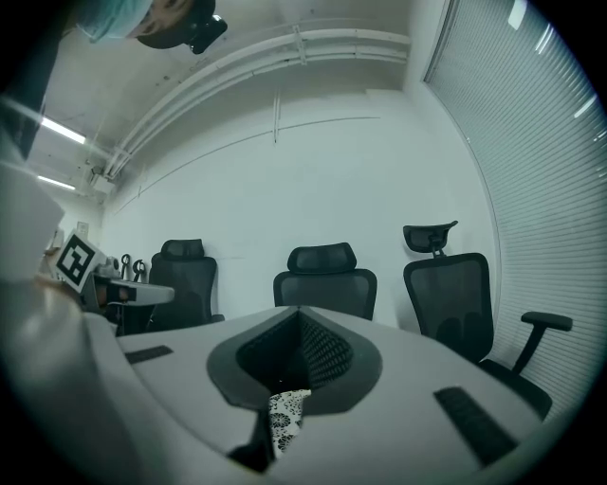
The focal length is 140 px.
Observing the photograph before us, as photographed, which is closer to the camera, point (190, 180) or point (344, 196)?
point (344, 196)

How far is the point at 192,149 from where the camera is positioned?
1.264 meters

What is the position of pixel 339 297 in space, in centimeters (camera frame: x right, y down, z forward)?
(16.8, 26.9, 61.9)

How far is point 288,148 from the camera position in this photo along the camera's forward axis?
1.001m

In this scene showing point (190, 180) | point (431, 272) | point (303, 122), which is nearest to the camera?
point (431, 272)

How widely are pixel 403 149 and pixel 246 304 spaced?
62.97 inches

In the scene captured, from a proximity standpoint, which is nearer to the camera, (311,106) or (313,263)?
(313,263)

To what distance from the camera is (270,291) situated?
89.3 cm

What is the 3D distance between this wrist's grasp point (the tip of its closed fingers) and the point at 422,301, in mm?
669

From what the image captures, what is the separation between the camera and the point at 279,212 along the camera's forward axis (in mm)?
947

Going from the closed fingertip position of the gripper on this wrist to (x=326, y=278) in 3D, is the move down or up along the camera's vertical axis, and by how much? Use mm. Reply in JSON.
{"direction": "down", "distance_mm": 138}

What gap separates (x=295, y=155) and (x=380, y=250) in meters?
0.886

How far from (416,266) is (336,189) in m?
0.641

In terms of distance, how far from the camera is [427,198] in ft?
2.495

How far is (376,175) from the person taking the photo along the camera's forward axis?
85.0cm

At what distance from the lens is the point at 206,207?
1.078m

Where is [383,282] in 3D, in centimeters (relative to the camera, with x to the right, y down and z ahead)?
(48.7, 26.1, 77.4)

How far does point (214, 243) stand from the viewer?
101.9 cm

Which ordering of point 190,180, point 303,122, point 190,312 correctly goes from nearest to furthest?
point 190,312, point 303,122, point 190,180

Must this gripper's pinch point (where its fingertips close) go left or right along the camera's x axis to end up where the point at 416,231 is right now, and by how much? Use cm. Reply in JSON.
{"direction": "right", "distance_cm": 61.7}

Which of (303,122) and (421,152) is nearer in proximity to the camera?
(421,152)

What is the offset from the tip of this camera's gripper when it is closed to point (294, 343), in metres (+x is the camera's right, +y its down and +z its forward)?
(0.001, 0.026, -0.012)

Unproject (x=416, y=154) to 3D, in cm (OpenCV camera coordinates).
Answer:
(84.2, -62.3, 79.9)

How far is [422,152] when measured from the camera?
78.9 centimetres

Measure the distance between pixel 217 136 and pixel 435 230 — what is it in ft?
6.570

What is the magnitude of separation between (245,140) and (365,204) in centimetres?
116.6

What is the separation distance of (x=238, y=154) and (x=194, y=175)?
533 millimetres
